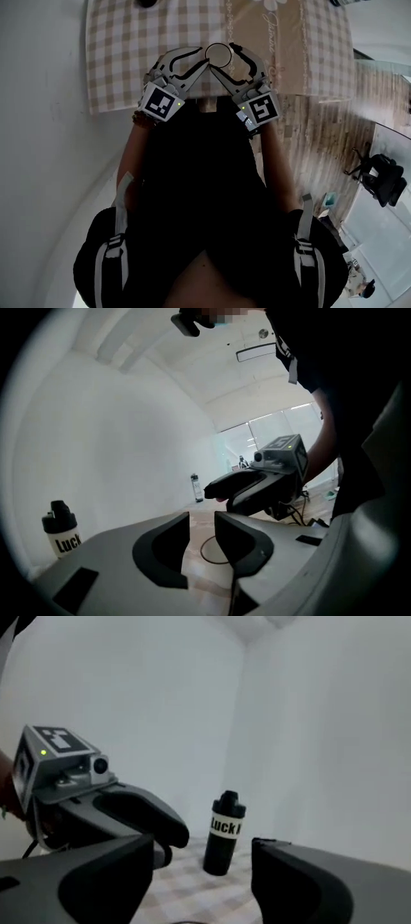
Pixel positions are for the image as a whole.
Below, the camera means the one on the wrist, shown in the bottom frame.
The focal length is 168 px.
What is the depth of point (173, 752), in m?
0.666
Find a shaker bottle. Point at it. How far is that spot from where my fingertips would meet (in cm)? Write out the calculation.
Where the fingertips would meet: pixel (191, 834), depth ≈ 10.7 cm
Shaker bottle: pixel (223, 831), depth ≈ 38.0 cm
Ahead = object depth - fingertip depth = 38.0 - 10.7 = 27.3 cm
Right of the fingertips ≈ 5.9 cm
Down from the fingertips ≈ 12.9 cm
Straight-line distance = sqrt(ahead^2 + right^2 + down^2) = sqrt(27.3^2 + 5.9^2 + 12.9^2) = 30.8 cm
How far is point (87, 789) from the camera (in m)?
0.149
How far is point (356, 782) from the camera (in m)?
0.379
